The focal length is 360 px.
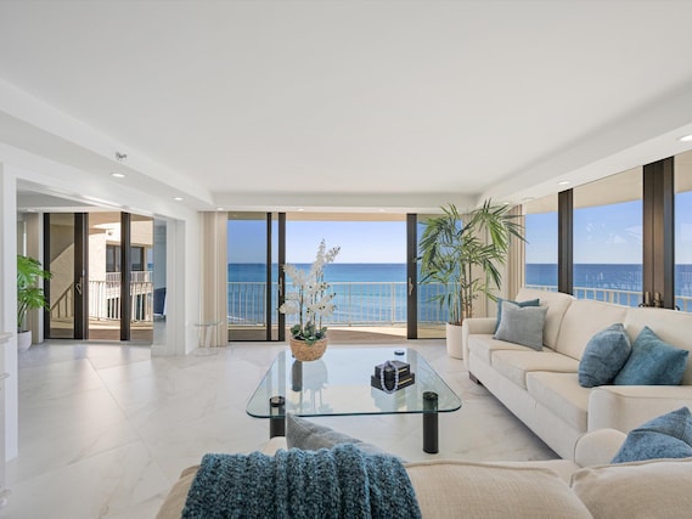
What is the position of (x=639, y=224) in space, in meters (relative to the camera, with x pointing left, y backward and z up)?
(-2.86, -3.41, 0.35)

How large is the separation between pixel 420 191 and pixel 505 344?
261cm

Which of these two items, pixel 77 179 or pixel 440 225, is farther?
pixel 440 225

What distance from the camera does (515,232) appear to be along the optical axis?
4.65m

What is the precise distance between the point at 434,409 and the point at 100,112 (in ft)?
9.85

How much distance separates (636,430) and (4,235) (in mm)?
3569

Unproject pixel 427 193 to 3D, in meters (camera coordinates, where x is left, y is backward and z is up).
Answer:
(-1.26, -5.45, 1.01)

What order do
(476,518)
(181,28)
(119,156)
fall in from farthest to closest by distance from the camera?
(119,156) → (181,28) → (476,518)

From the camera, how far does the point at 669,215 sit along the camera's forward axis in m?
3.10

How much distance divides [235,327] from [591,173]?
17.9 ft

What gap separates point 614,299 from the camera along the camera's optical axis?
4024mm

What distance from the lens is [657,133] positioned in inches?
94.3

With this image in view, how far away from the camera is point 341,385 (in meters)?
2.76

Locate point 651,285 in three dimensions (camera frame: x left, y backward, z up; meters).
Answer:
(-2.82, -3.22, -0.23)

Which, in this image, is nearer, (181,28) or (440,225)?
(181,28)

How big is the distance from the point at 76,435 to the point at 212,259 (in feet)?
10.6

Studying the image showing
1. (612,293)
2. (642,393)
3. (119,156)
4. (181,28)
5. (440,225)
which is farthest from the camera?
(440,225)

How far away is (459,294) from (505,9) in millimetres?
3970

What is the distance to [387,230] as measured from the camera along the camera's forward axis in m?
13.8

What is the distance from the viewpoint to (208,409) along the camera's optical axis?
3284 millimetres

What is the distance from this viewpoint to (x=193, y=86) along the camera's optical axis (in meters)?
2.12

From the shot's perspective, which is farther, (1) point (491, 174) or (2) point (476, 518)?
(1) point (491, 174)

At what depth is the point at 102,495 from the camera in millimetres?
2088
